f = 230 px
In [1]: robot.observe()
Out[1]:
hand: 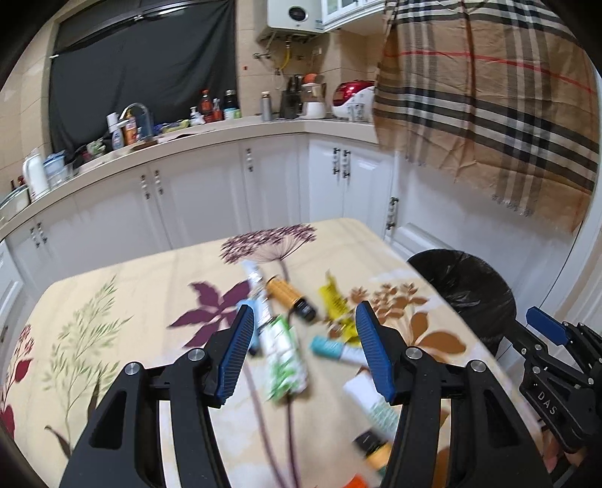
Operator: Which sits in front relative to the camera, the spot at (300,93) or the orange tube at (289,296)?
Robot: The orange tube at (289,296) is the nearer one.
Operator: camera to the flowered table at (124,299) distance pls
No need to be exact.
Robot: 27 cm.
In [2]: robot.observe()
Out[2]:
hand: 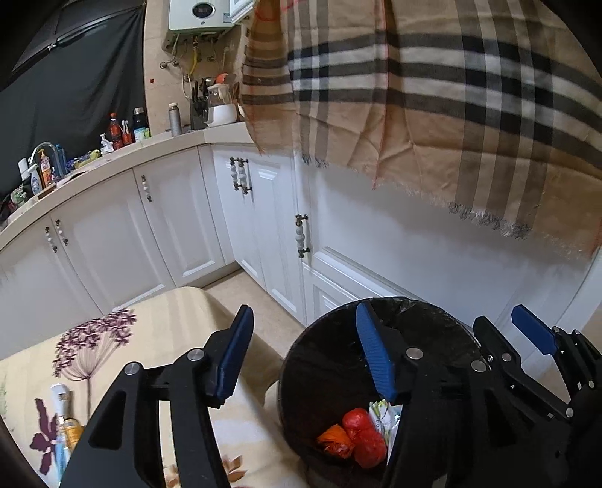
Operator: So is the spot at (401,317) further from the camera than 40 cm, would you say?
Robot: no
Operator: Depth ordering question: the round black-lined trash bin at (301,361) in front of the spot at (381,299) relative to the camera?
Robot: yes
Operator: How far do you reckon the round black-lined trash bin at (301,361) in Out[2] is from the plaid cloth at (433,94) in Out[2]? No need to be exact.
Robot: 35 cm or so.
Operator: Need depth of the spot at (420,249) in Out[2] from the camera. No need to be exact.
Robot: I'd estimate 33 cm.
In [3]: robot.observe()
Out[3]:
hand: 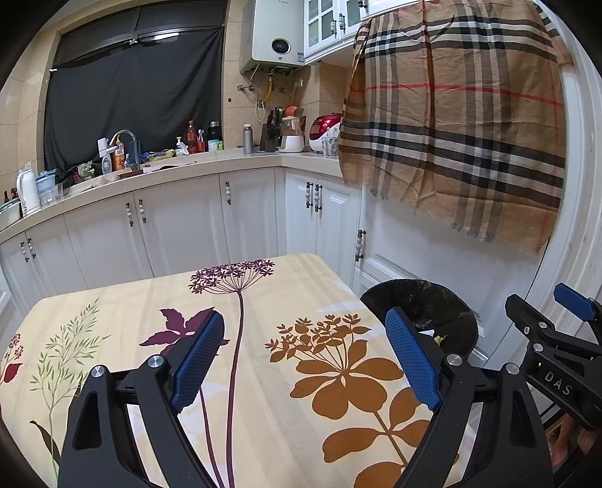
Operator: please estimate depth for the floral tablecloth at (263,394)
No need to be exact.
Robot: Estimated at 21 cm.
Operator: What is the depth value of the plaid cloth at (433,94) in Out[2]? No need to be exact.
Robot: That's 17 cm.
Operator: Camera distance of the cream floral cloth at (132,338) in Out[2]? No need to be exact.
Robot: Close to 19 cm.
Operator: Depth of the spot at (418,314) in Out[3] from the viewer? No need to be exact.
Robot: I'd estimate 53 cm.
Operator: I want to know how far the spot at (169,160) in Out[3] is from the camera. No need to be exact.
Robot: The depth is 126 cm.
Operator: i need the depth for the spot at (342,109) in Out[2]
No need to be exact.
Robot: It's 27 cm away.
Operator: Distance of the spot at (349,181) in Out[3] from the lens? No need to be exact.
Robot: The spot at (349,181) in Out[3] sits about 64 cm away.
